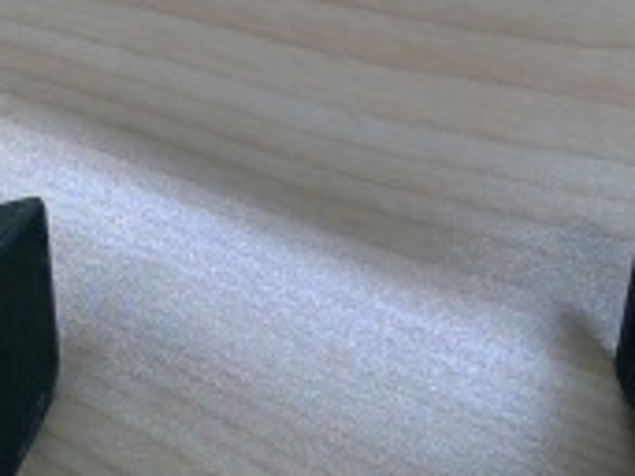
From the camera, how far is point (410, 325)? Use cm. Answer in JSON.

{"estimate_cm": 10.8}

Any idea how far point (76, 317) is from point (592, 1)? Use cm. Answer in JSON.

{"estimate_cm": 9.7}

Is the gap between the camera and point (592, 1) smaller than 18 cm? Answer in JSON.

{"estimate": true}

